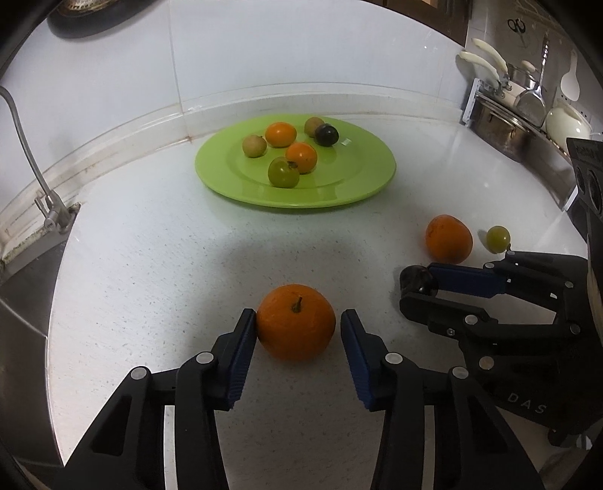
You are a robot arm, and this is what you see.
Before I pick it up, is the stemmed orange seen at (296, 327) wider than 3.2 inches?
no
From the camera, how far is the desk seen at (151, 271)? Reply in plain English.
The desk seen at (151, 271) lies at roughly 5.9 inches from the camera.
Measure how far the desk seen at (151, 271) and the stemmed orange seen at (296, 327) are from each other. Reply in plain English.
The actual distance between the desk seen at (151, 271) and the stemmed orange seen at (296, 327) is close to 4.9 inches.
